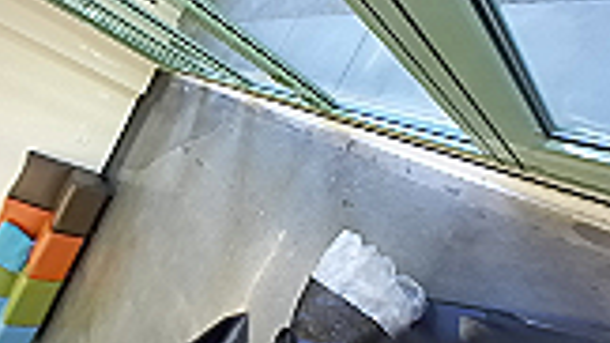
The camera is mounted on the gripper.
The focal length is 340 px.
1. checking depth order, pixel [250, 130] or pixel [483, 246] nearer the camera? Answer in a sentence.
Measured from the camera, the closer of pixel [250, 130] and pixel [483, 246] is pixel [483, 246].
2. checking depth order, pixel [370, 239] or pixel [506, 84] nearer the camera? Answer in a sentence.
Measured from the camera, the closer of pixel [370, 239] and pixel [506, 84] is pixel [506, 84].
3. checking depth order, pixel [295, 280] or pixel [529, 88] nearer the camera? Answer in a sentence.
Measured from the camera, the closer of pixel [295, 280] and pixel [529, 88] is pixel [529, 88].
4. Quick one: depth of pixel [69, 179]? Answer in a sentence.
In camera coordinates, pixel [69, 179] has a depth of 10.2 feet.
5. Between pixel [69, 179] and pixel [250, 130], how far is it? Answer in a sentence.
The estimated distance from pixel [69, 179] to pixel [250, 130] is 6.9 feet.
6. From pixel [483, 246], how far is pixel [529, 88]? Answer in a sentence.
The Euclidean distance from pixel [483, 246] to pixel [529, 88] measures 1.7 feet.
